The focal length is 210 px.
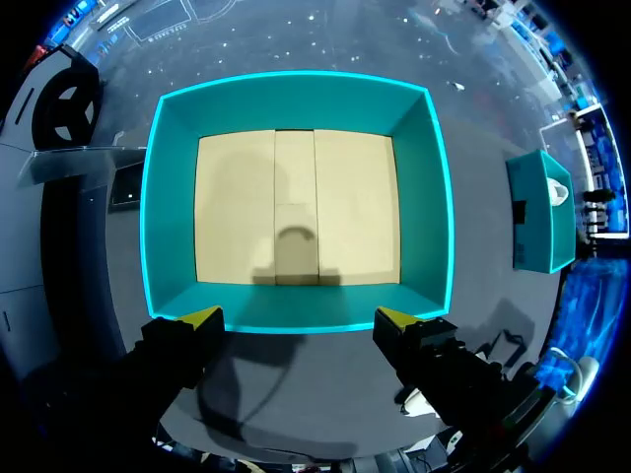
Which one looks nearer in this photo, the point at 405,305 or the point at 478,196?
the point at 405,305

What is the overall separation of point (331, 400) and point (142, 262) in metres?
0.434

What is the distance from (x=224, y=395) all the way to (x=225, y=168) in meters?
0.474

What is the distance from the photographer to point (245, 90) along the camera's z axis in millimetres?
217

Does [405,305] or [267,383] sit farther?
[267,383]

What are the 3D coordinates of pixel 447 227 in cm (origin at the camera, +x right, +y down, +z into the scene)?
(16.5, -0.9, 20.6)

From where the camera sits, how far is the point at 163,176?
0.759 ft

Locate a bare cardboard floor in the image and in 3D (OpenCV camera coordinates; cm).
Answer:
(297, 207), at (-1.5, -4.3, 33.2)

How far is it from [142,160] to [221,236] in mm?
267

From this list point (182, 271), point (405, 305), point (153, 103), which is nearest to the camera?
point (405, 305)

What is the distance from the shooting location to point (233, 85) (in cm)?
20.3

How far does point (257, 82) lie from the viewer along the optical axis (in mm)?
204

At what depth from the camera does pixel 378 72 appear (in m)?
0.339

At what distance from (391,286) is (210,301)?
276 mm

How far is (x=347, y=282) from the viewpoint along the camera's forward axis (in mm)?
333

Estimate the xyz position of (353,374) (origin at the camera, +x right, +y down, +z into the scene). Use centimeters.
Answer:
(9.3, 28.0, 34.1)

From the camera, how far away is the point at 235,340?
334mm

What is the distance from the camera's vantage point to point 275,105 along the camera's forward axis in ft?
0.850
